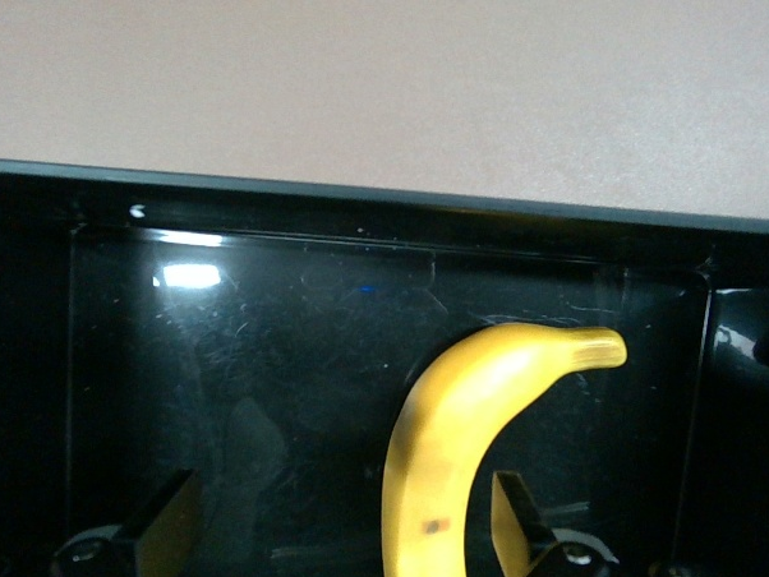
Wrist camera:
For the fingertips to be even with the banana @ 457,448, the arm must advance 3.5 centimetres.
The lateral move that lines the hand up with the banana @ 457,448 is 4.2 centimetres right.
